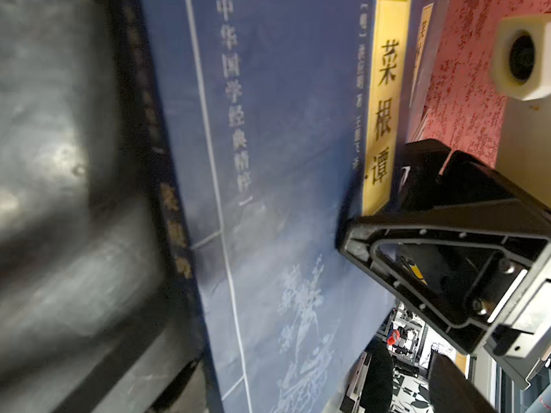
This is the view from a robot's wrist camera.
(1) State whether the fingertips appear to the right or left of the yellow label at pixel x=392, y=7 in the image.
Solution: left
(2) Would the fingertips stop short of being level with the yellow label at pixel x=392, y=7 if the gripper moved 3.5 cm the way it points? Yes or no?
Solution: Yes
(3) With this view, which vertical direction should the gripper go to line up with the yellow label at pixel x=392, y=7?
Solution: up
